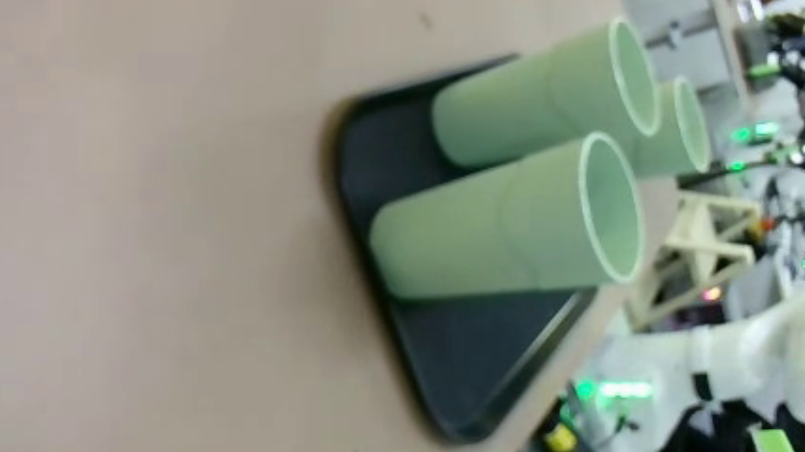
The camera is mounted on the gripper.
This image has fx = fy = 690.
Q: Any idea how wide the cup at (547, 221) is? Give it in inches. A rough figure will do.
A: I'd estimate 3 inches.
